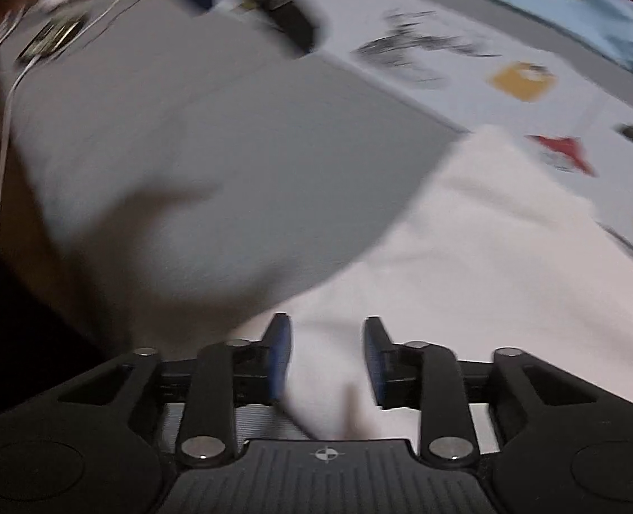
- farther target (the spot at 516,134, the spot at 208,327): The spot at 516,134
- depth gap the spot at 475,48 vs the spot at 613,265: 25 cm
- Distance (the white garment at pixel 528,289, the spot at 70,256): 34 cm
